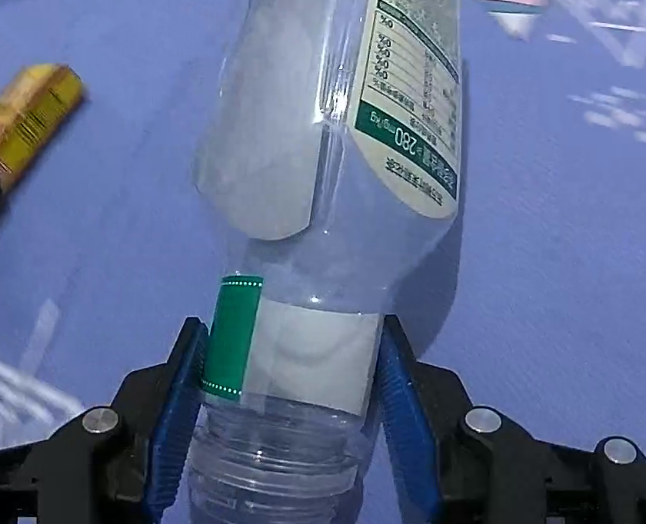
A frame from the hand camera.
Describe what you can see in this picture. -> A clear plastic bottle with a green and white label lies on a blue-purple surface between two black gripper fingers with blue pads, with a small yellow and brown object off to the left.
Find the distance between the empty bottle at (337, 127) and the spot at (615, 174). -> 4.6 inches.
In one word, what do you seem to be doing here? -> Grasping
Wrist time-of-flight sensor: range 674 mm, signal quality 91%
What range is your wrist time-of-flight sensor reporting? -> 674 mm
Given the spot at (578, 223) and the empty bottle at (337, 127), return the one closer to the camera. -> The empty bottle at (337, 127).
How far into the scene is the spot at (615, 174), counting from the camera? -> 5.7 inches.
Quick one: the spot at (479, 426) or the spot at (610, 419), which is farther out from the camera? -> The spot at (610, 419).
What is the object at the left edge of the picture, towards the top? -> It is a small yellow and brown object with dark markings, only partly in view.
